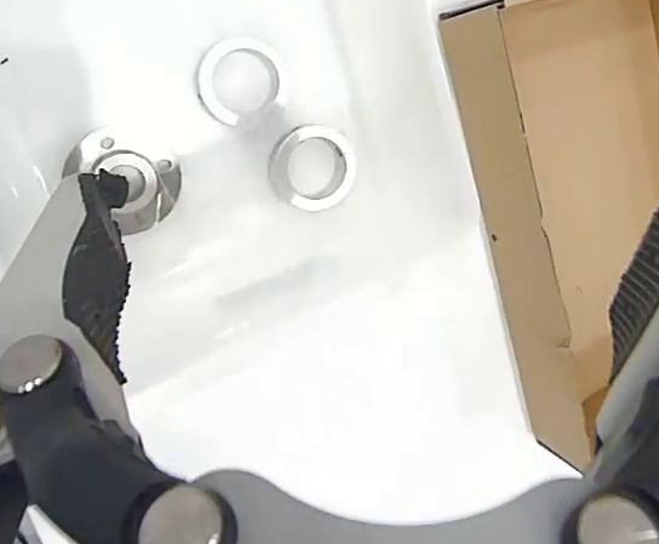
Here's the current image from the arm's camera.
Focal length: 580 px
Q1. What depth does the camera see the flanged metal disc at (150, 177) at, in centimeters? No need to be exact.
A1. About 32 centimeters.

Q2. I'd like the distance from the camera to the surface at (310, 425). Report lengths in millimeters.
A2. About 388 millimeters.

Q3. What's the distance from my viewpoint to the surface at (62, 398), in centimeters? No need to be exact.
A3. About 8 centimeters.

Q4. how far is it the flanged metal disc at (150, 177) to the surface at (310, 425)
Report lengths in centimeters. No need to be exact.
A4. About 18 centimeters.

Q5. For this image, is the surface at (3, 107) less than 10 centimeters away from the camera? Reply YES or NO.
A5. NO.

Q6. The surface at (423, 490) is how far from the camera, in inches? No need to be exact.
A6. About 17 inches.

